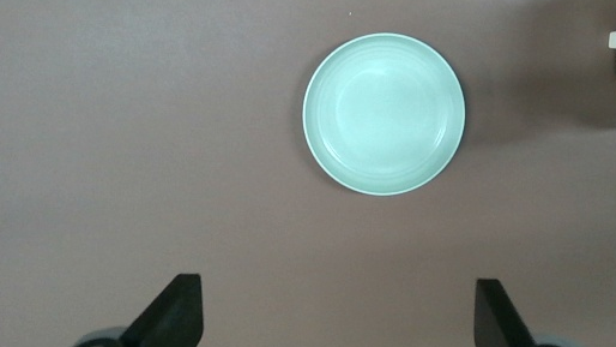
* **the mint-green button at (384,108) observed depth:** 56.1 cm.
* **width across the mint-green button at (384,108):** 18.9 cm.
